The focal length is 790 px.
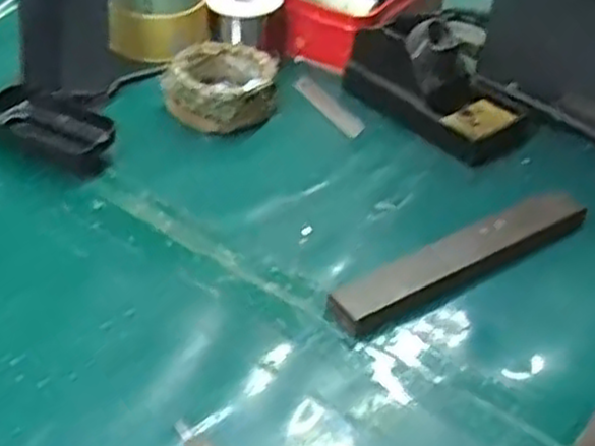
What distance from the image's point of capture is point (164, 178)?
591mm

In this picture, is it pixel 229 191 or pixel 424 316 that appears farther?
pixel 229 191

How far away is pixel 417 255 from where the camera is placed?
53.9 cm

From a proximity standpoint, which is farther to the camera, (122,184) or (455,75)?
(455,75)

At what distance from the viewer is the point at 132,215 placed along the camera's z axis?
0.556m

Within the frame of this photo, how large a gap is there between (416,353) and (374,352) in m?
0.025

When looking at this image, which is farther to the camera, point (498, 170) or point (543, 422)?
point (498, 170)

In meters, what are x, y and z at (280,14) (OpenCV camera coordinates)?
(-0.015, -0.185, 0.703)

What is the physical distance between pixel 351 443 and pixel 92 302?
0.182m

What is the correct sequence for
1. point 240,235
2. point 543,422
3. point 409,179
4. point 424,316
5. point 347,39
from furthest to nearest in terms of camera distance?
point 347,39
point 409,179
point 240,235
point 424,316
point 543,422

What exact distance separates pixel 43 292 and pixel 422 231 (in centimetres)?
26.0

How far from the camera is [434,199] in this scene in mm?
587

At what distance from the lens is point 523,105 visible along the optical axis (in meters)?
0.650

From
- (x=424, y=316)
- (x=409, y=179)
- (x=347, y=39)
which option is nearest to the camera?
(x=424, y=316)

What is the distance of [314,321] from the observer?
49.0 cm

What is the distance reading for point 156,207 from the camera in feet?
1.853

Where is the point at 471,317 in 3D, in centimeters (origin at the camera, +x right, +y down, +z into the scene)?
(10.8, 5.9, 49.8)

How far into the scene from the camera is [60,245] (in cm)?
53.0

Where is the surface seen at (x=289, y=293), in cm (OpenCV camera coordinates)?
(-0.5, 4.5, 50.6)

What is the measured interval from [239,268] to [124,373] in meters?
0.113

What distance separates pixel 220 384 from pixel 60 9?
361 millimetres

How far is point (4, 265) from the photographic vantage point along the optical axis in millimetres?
506

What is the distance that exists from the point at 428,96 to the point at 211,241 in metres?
0.221
